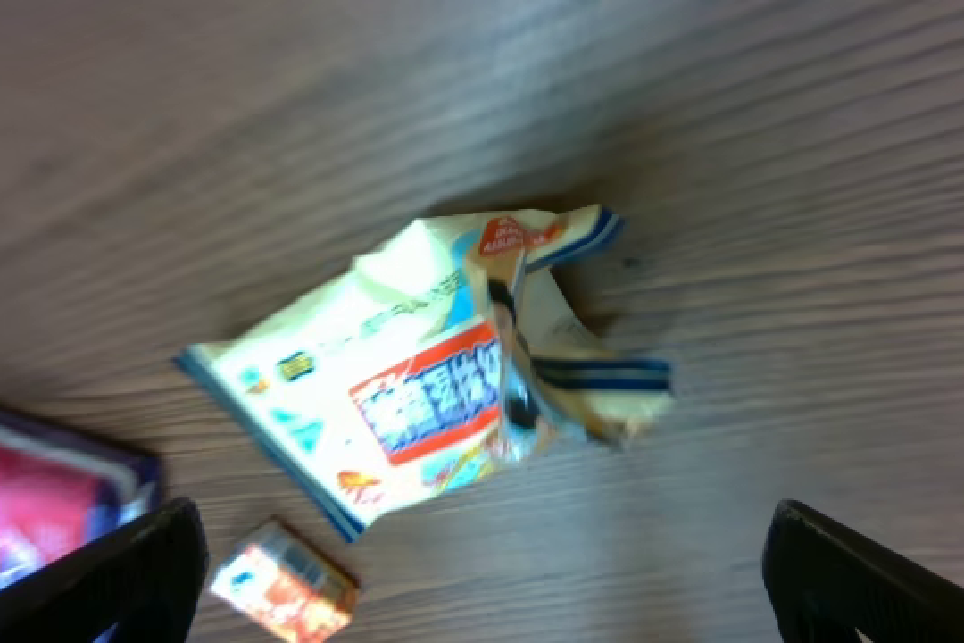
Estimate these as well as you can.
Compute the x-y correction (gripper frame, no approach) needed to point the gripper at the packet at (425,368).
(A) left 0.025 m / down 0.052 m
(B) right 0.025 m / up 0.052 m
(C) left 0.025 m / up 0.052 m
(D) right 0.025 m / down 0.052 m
A
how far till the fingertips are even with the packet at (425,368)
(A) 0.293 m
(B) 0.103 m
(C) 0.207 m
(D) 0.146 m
D
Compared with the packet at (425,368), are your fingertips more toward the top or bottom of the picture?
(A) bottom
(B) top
A
